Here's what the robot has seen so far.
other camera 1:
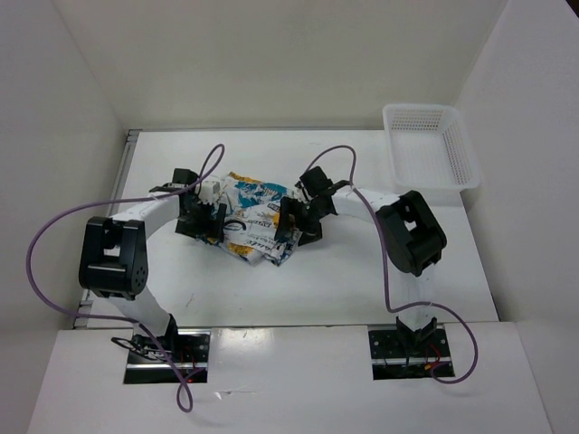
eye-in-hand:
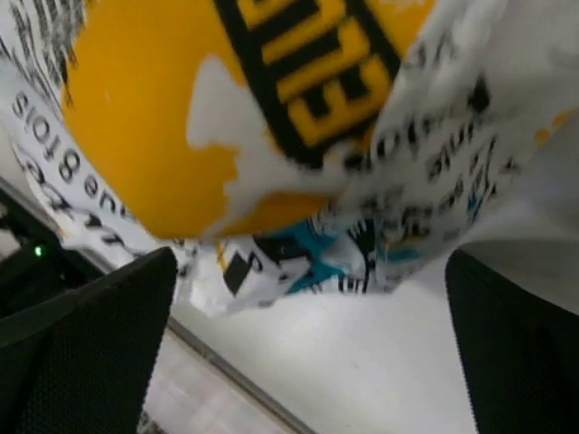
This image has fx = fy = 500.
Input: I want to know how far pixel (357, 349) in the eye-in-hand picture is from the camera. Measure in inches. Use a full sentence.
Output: The camera sees pixel (357, 349) in the eye-in-hand picture at a depth of 8.7 inches.
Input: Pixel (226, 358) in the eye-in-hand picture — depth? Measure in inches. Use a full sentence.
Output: The picture puts pixel (226, 358) in the eye-in-hand picture at a depth of 14.4 inches.
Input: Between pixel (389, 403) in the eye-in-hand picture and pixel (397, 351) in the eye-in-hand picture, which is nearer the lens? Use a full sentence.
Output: The nearer to the camera, of pixel (397, 351) in the eye-in-hand picture and pixel (389, 403) in the eye-in-hand picture, is pixel (397, 351) in the eye-in-hand picture.
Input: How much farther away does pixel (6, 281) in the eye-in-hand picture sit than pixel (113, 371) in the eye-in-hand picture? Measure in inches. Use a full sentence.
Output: Relative to the camera, pixel (6, 281) in the eye-in-hand picture is deeper than pixel (113, 371) in the eye-in-hand picture by 13.4 inches.
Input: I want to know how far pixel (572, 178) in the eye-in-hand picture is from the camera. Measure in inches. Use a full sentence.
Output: Pixel (572, 178) in the eye-in-hand picture has a depth from the camera of 4.0 inches.
